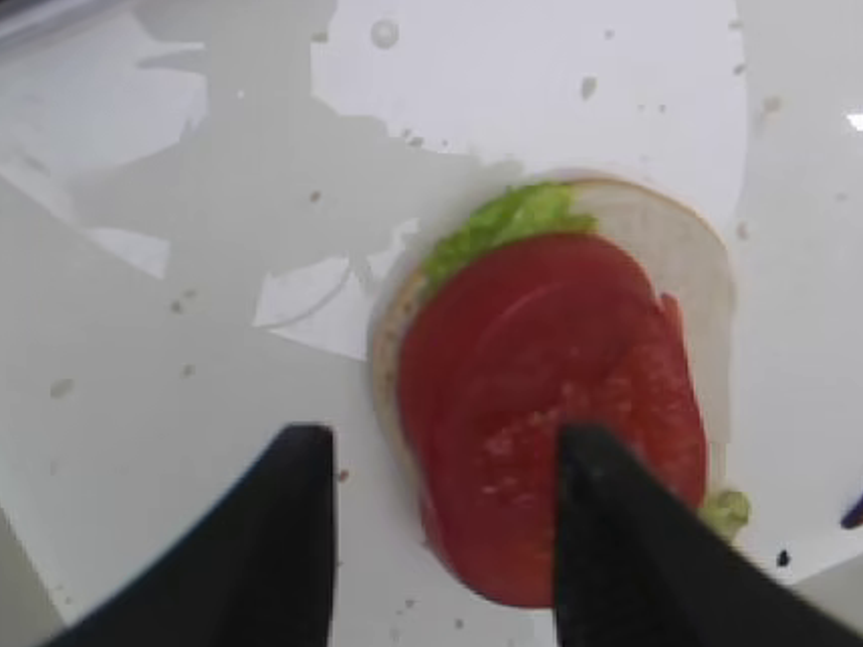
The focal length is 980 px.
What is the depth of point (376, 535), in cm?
24.0
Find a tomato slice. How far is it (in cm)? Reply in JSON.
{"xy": [525, 353], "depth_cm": 20.0}
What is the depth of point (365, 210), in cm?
22.0
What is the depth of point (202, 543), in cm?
8.8
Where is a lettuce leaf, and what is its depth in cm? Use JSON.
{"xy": [525, 212], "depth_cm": 20.8}
